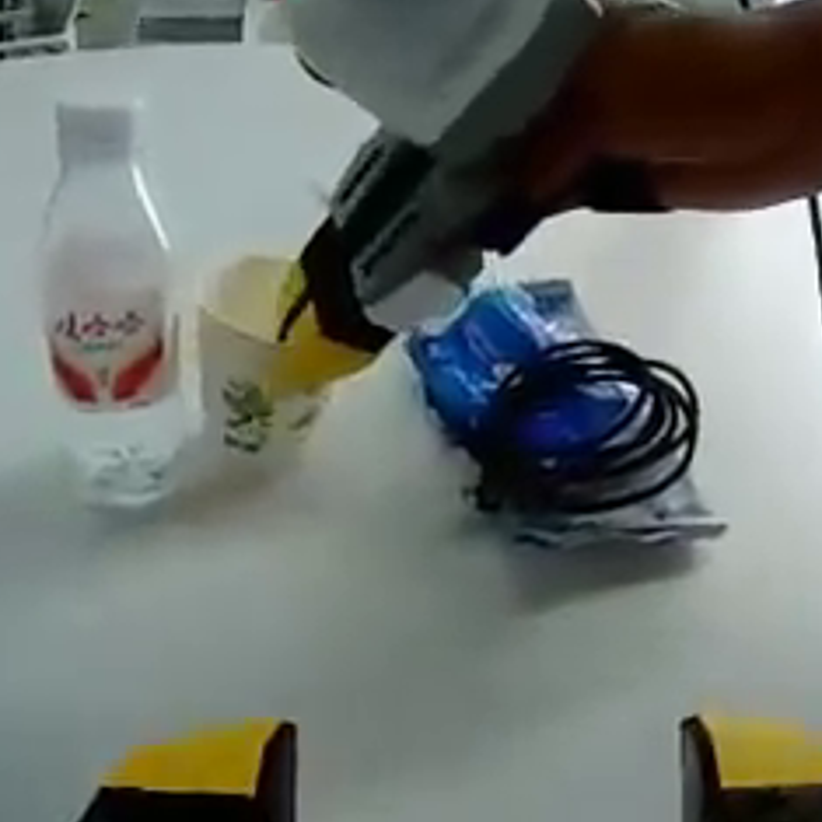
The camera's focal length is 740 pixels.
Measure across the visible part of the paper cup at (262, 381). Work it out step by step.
Real span ≈ 9.2 cm
Endpoints: (262, 257), (262, 463)
Span in the image = 463 - 257 = 206 px
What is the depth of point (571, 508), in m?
0.331
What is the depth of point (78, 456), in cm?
27.7
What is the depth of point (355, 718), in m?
0.248
